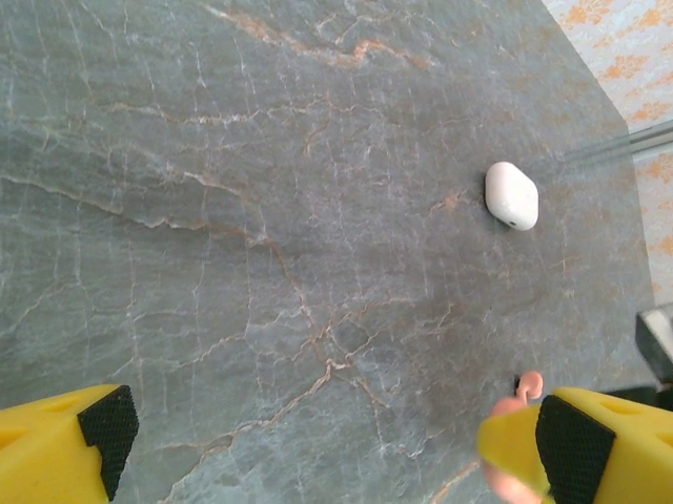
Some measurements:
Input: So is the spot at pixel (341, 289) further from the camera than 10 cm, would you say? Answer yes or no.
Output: yes
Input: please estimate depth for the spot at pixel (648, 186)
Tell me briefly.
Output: From the lens, the spot at pixel (648, 186) is about 73.4 cm away.
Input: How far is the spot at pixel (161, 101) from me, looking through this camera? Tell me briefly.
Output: The estimated depth of the spot at pixel (161, 101) from the camera is 15.7 cm.
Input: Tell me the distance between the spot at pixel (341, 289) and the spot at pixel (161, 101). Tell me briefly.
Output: Between the spot at pixel (341, 289) and the spot at pixel (161, 101), the distance is 11.3 cm.
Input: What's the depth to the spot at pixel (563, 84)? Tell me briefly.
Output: The spot at pixel (563, 84) has a depth from the camera of 50.8 cm.
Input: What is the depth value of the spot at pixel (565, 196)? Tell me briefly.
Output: The spot at pixel (565, 196) sits 44.2 cm from the camera.
